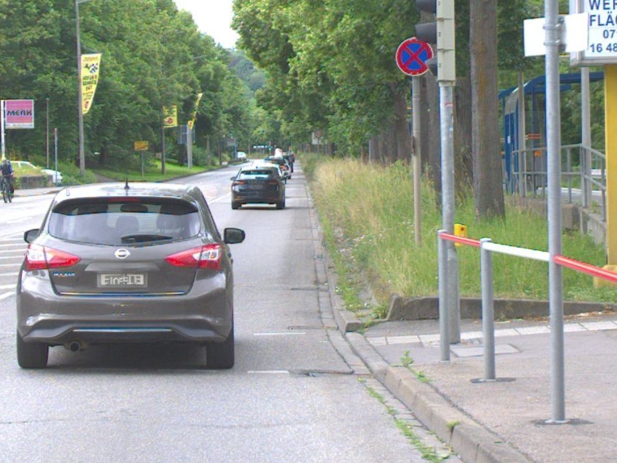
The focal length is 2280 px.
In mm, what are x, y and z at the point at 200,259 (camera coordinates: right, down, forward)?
(-829, 213, 17511)

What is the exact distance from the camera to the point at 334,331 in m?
23.7

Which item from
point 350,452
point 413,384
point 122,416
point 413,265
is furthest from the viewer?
point 413,265

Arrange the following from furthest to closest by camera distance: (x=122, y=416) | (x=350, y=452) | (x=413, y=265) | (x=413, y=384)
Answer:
(x=413, y=265)
(x=413, y=384)
(x=122, y=416)
(x=350, y=452)

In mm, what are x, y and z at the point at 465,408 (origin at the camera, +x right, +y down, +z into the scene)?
(1012, 1132, 14793)

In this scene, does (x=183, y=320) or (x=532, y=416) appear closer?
(x=532, y=416)

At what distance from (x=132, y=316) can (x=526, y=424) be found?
452 centimetres

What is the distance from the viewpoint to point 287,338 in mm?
22509

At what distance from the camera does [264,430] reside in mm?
14543

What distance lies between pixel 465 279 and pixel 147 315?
3820 mm

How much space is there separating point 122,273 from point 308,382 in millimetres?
1744

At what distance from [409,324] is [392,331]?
0.18 m

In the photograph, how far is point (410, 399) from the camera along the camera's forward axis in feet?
54.3

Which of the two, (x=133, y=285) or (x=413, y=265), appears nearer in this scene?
(x=133, y=285)

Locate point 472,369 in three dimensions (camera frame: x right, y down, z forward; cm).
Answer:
(124, 104, 1741)

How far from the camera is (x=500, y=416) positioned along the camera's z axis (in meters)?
14.1

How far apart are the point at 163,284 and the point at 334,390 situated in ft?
4.99

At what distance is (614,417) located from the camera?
1378 centimetres

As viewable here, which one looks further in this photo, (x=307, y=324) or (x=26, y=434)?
(x=307, y=324)

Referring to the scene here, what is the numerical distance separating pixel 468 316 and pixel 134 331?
2.78 m

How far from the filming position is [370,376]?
18.5 m

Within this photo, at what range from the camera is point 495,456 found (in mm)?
12385

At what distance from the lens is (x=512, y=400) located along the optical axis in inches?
589
